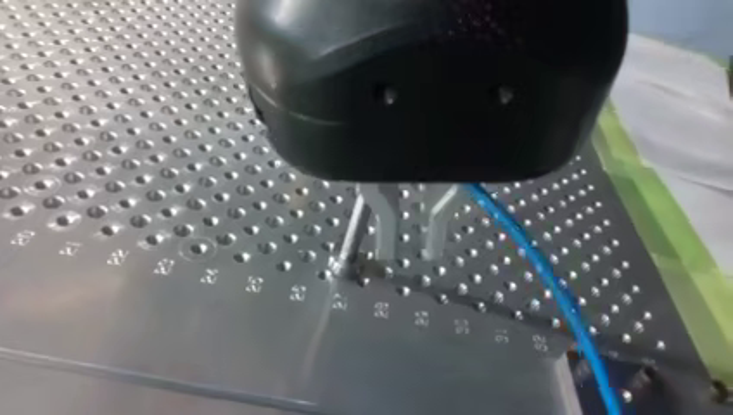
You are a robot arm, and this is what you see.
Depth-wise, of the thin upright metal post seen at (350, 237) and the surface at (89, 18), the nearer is the thin upright metal post seen at (350, 237).
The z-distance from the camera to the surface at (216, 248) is 9.8 in.
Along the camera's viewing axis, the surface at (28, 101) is 11.7 in out.
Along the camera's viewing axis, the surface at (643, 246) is 13.6 in out.
